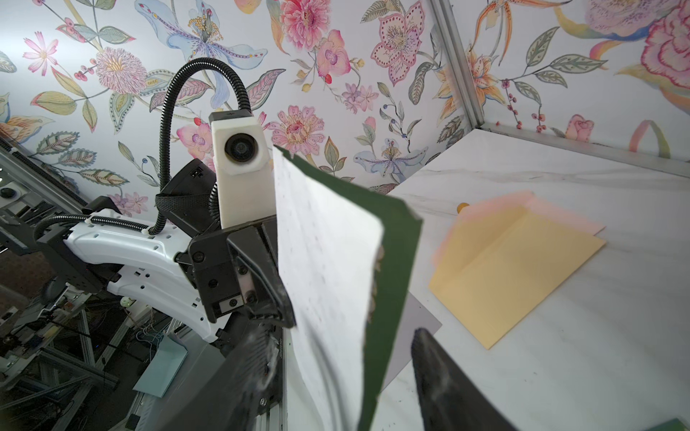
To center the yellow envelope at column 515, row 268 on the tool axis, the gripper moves 28 centimetres to the right and 17 centimetres down.
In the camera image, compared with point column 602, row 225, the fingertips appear lower.
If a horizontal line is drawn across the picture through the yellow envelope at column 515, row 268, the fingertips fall below it.
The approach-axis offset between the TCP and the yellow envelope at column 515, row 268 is 24 centimetres.
